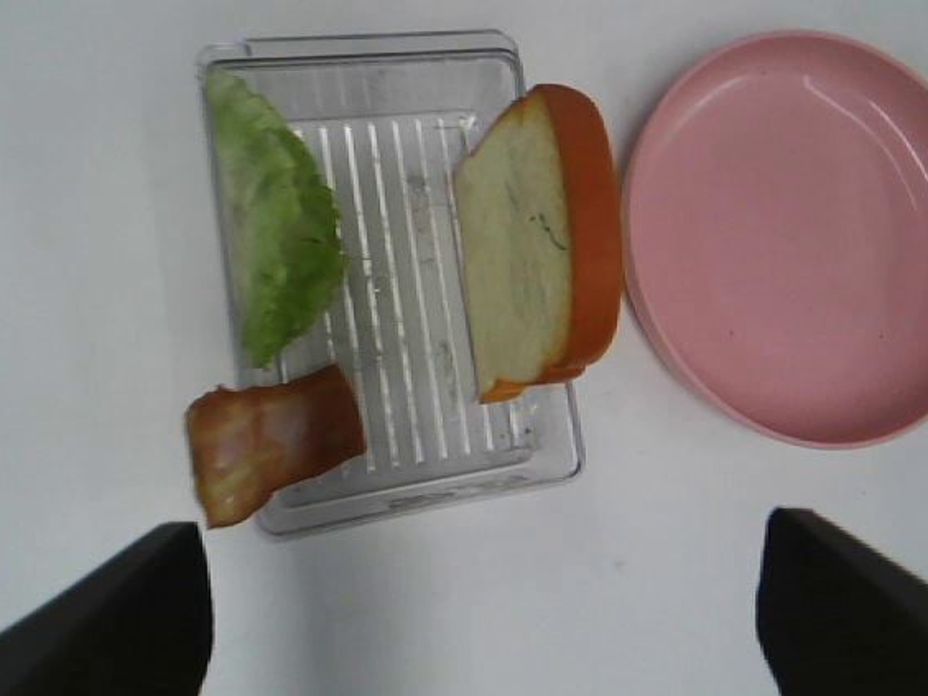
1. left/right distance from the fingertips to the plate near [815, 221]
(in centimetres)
18.0cm right
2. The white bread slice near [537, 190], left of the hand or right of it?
right
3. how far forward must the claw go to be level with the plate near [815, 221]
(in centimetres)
32.3cm
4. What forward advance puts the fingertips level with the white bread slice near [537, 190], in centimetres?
17.7cm
